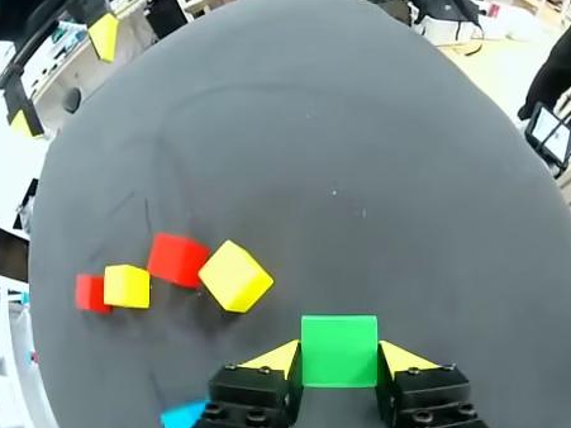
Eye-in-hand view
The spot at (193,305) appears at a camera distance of 185 mm.
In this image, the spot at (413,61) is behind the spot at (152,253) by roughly 47 mm.
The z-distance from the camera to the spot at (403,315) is 144 mm.
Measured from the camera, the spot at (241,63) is 280 mm away.
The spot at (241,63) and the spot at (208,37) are 137 mm apart.
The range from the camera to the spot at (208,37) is 340 mm.
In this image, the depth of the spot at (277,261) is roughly 179 mm.
